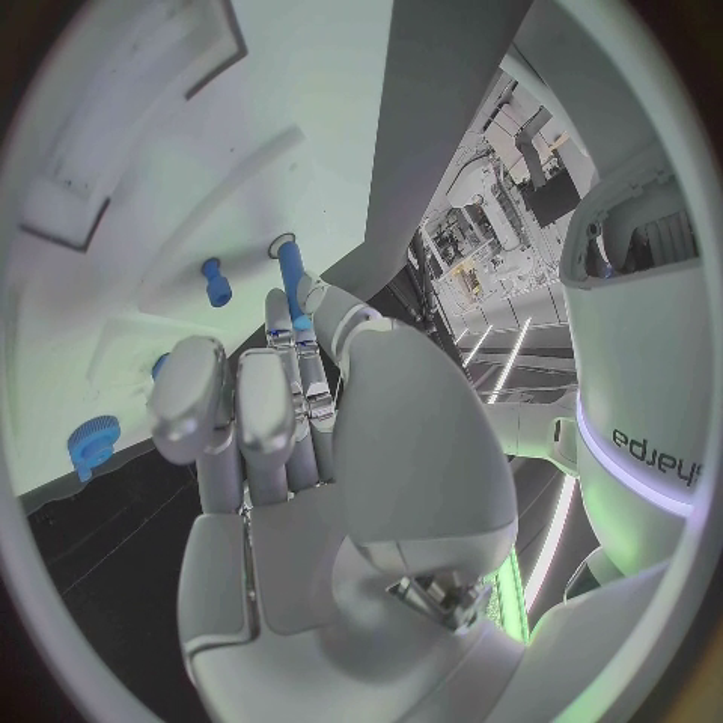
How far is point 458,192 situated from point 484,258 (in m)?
1.105

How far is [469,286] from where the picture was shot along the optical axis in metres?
2.798

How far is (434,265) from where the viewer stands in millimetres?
2920

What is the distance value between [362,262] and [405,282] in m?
0.445

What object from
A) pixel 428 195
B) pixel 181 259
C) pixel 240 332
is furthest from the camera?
pixel 428 195

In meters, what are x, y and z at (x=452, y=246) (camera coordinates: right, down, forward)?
(1.544, -1.434, 2.767)

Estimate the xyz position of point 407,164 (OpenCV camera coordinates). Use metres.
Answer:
(0.049, -0.144, 0.149)

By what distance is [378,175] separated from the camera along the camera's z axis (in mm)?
140

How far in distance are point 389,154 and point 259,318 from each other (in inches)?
7.13

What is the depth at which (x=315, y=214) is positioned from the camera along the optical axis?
0.132m

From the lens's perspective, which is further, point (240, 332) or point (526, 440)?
point (526, 440)

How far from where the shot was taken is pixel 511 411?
34.0 centimetres

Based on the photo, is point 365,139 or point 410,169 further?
point 410,169

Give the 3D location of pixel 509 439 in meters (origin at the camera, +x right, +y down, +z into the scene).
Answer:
(0.313, 0.126, 0.326)

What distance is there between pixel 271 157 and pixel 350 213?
3.97 inches

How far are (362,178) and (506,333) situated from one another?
13.682ft

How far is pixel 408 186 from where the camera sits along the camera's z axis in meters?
0.184

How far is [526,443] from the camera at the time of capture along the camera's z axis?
0.985 feet

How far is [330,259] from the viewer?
0.214m

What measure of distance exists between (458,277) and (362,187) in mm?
3248

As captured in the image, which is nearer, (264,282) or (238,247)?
(238,247)

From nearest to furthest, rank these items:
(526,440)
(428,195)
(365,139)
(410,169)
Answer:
1. (365,139)
2. (410,169)
3. (428,195)
4. (526,440)

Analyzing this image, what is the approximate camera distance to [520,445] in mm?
309
